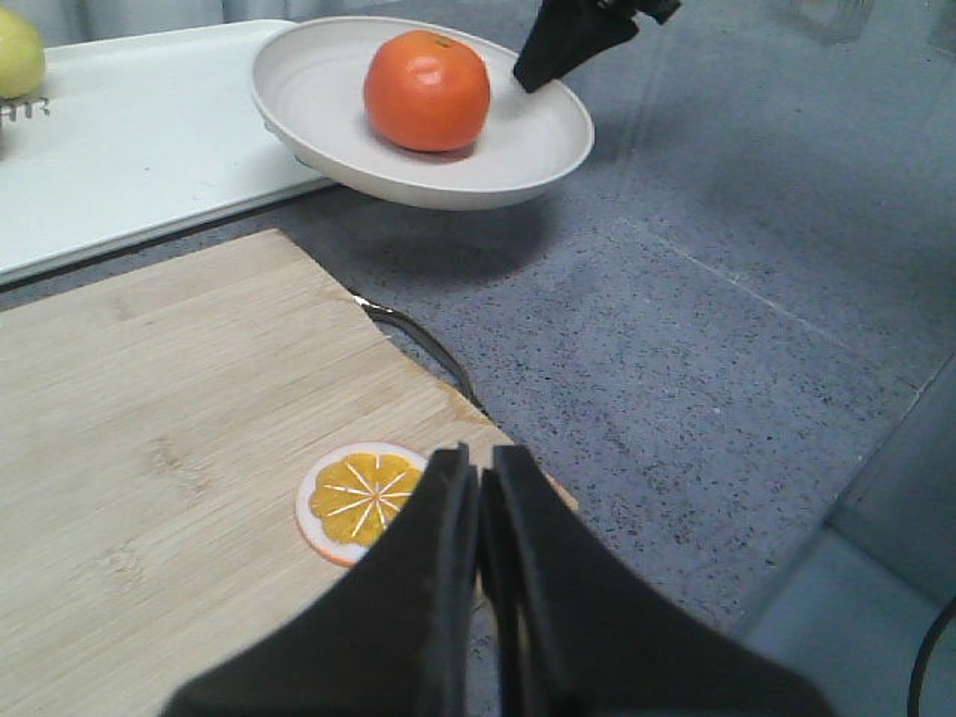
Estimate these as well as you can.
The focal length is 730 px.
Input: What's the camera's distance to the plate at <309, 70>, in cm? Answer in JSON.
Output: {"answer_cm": 46.0}
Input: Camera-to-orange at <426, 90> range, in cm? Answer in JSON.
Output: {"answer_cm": 41.6}
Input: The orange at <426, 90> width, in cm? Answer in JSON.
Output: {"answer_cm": 7.4}
